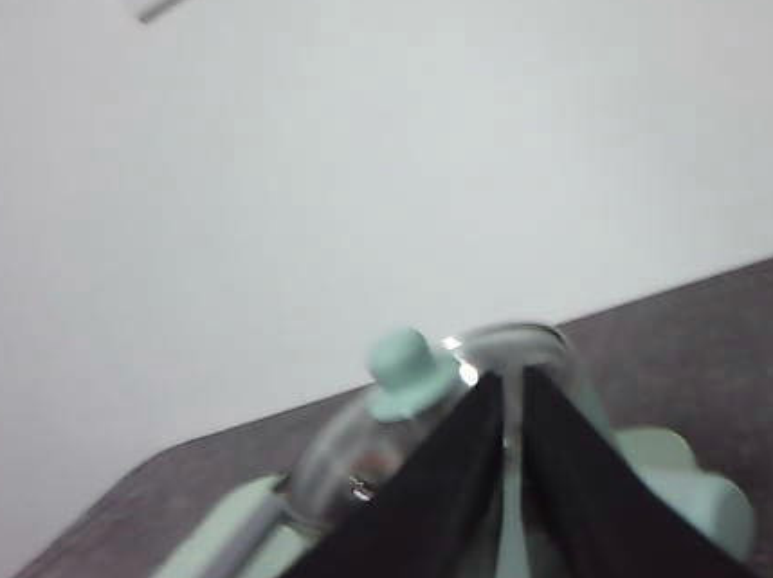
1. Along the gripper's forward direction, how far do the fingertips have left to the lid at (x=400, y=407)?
Around 21.8 centimeters forward.
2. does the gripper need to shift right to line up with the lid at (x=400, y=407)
no
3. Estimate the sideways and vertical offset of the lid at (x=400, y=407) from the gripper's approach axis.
It's 5.1 centimeters left and 15.7 centimeters down.
